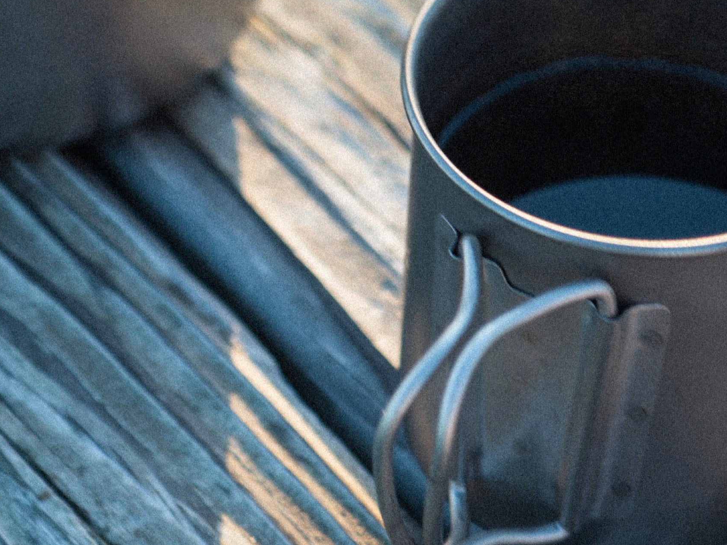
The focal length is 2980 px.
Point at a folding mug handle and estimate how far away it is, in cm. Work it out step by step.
Pixel: (585, 436)
Edge pixels: (389, 537), (661, 306)
Size in pixels = √((661 − 389)² + (537 − 306)²) = 357 px
Actual size ≈ 5.3 cm
Distance from the camera = focal length × actual size / size in pixels = 2980 × 5.3 / 357 = 44.2 cm
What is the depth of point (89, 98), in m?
0.53
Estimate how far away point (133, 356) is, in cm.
50.9
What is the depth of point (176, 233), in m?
0.53
